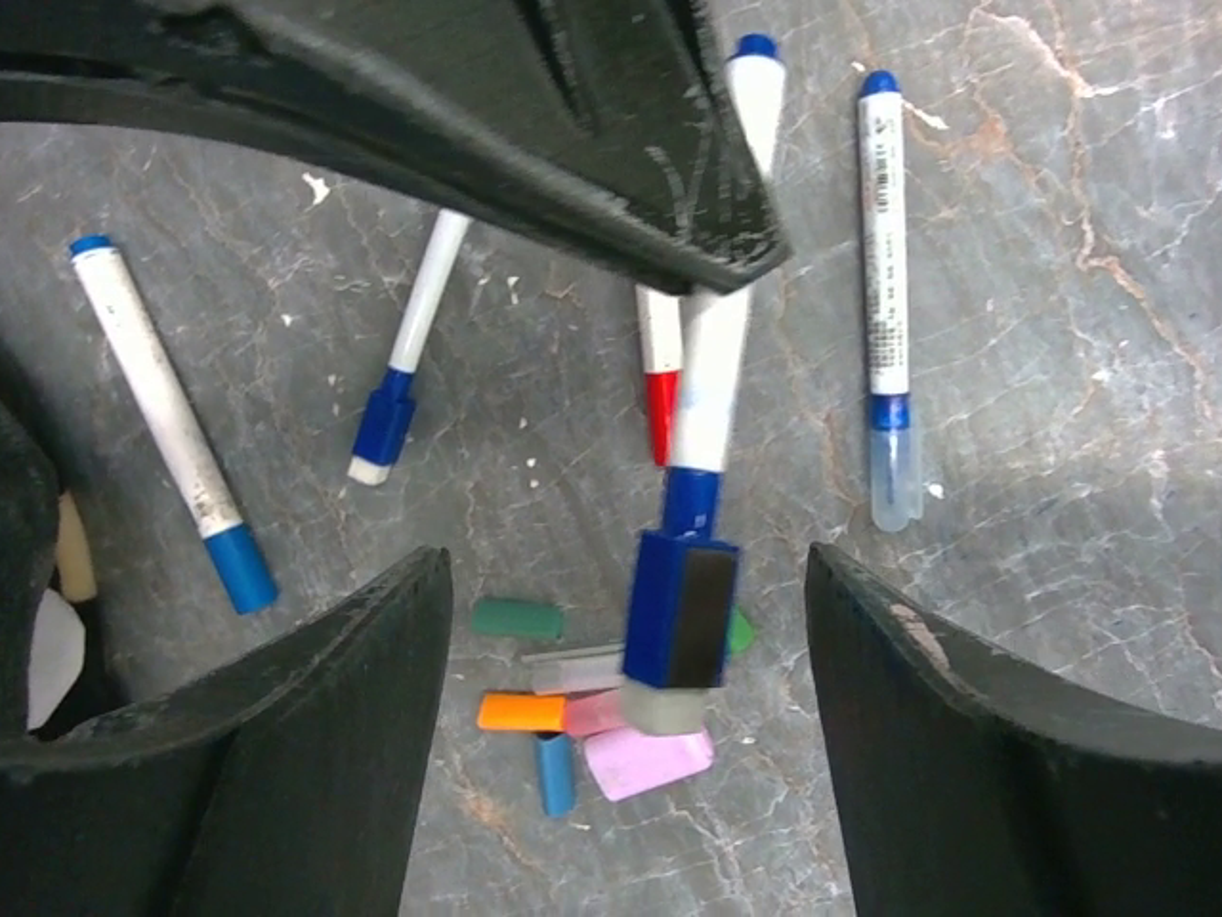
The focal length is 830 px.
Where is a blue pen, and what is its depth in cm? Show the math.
Location: (890, 438)
Opposite edges: (880, 71), (898, 529)
Span in pixels = √((898 − 880)² + (529 − 71)²) = 458 px
True span ≈ 13.5 cm
Distance = focal length × true span ÷ span in pixels = 830 × 13.5 ÷ 458 = 24.5 cm
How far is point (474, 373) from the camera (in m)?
0.281
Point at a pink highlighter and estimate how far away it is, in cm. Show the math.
Location: (638, 763)
Opposite edges: (591, 773), (707, 734)
Span in pixels = √((707 − 591)² + (773 − 734)²) = 122 px
True span ≈ 4.2 cm
Distance = focal length × true span ÷ span in pixels = 830 × 4.2 ÷ 122 = 28.6 cm
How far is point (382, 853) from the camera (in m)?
0.107
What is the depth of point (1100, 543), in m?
0.254
